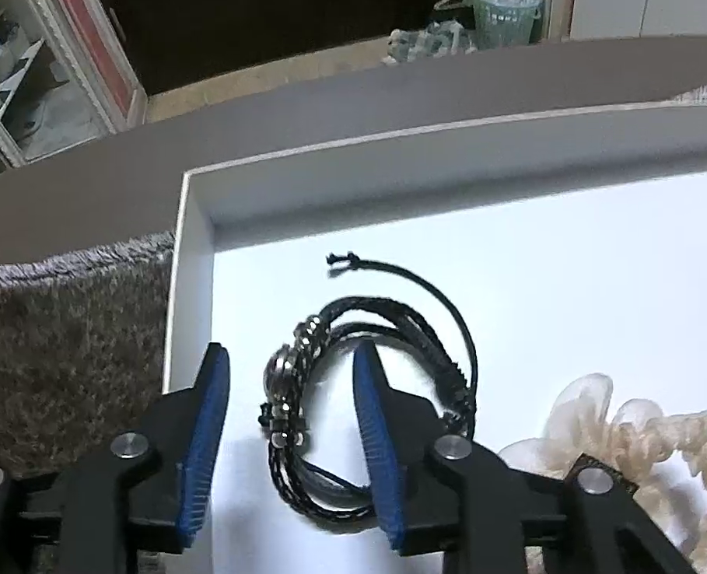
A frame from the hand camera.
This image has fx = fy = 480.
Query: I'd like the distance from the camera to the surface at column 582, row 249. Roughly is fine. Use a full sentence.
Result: The photo places the surface at column 582, row 249 at a depth of 178mm.
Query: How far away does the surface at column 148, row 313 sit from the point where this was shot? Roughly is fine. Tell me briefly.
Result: The surface at column 148, row 313 sits 180mm from the camera.
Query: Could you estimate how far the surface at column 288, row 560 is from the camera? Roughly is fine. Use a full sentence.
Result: In this image, the depth of the surface at column 288, row 560 is roughly 129mm.
